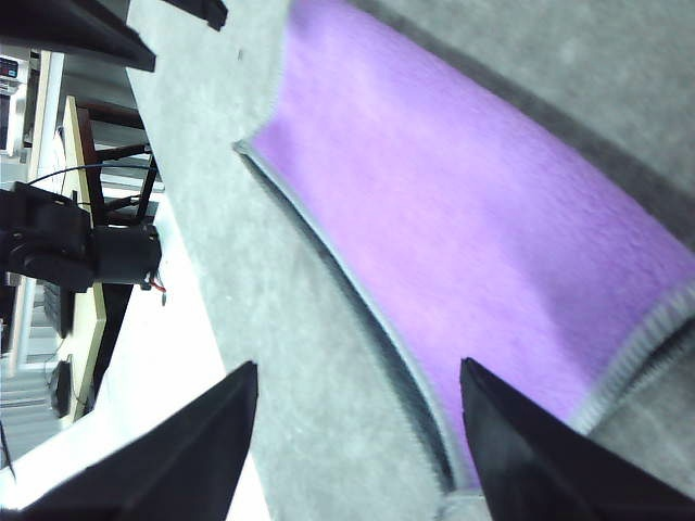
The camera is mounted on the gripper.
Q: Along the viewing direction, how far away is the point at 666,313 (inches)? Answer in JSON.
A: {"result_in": 5.0}
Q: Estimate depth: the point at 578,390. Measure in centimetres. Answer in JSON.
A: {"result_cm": 14.4}
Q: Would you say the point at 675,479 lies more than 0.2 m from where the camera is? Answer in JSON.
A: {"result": false}
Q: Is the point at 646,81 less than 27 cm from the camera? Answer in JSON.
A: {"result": true}
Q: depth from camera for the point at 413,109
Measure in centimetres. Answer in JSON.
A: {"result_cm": 20.6}
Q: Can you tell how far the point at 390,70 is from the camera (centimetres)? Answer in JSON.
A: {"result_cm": 21.5}
